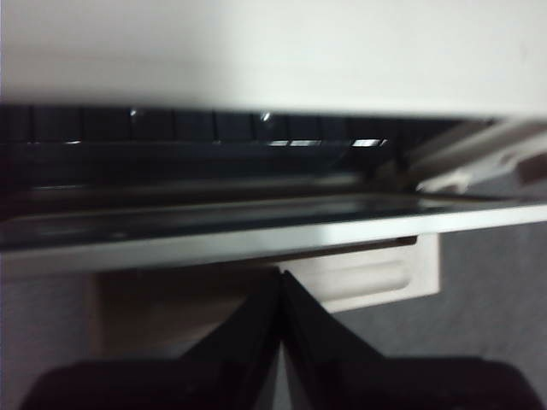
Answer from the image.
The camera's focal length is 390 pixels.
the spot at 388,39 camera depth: 12.5 centimeters
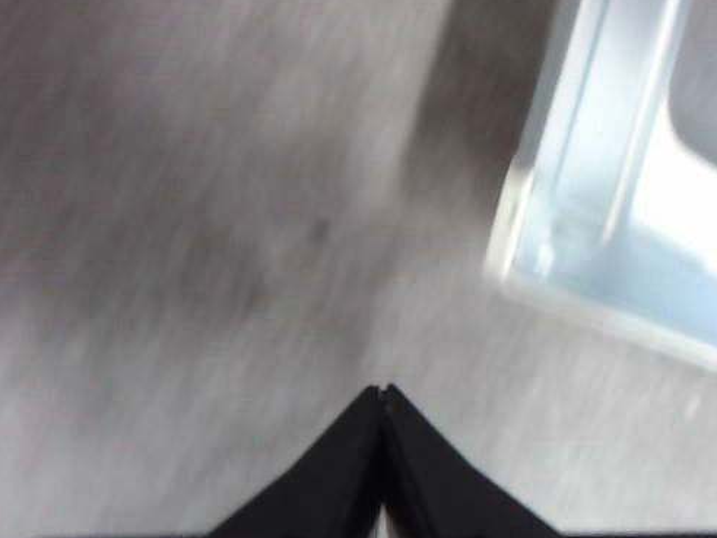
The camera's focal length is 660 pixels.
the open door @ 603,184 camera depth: 14.4 centimeters
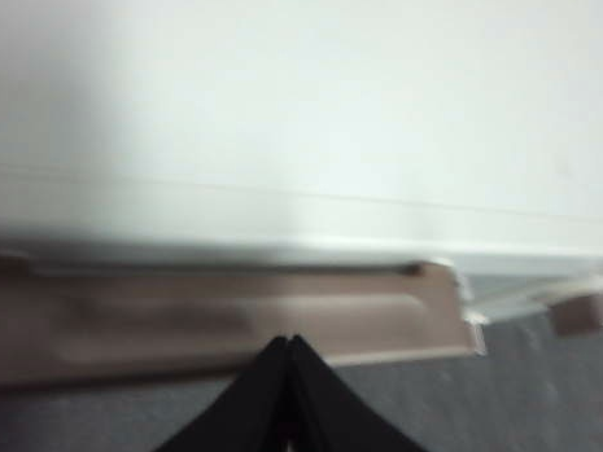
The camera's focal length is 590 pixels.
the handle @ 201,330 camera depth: 13.5 centimeters
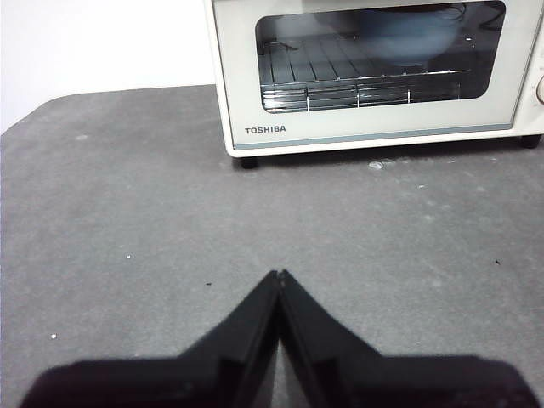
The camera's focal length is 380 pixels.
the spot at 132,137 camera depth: 52.9 centimeters
